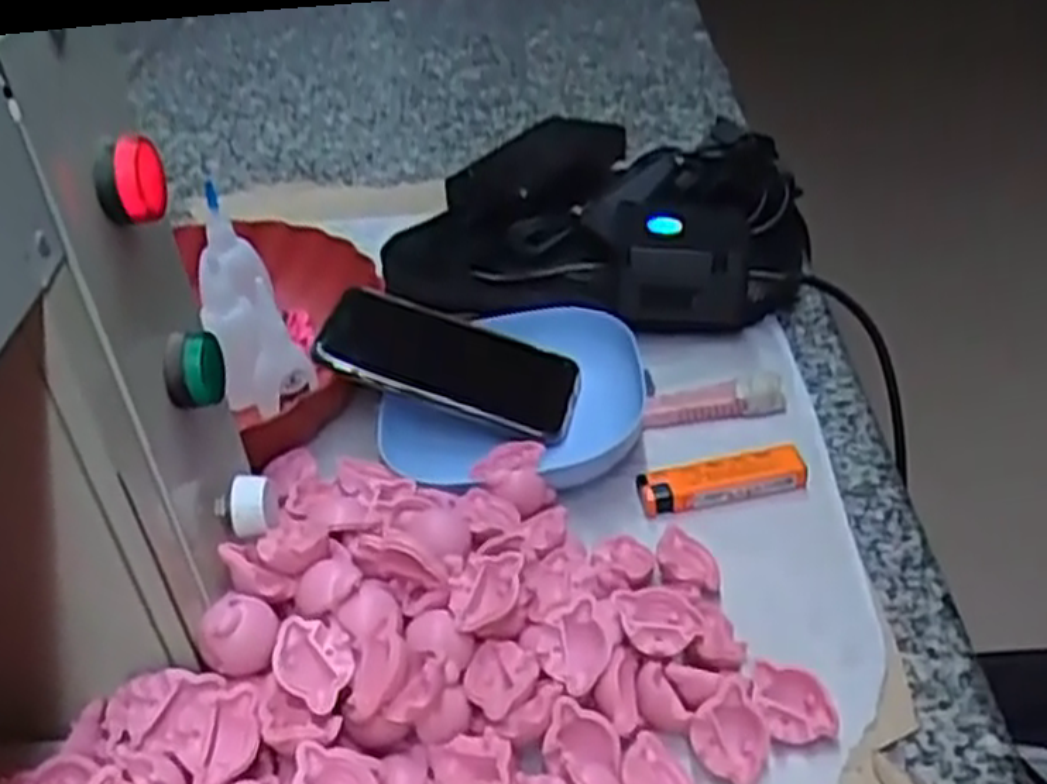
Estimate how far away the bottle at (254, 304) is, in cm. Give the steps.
Edges: (206, 181), (310, 390)
True span ≈ 13.8 cm
Apparent span = √((310 − 206)² + (390 − 181)²) = 233 px
Focal length ≈ 1080 px
Distance = focal length × true span / apparent span = 1080 × 13.8 / 233 = 64.0 cm
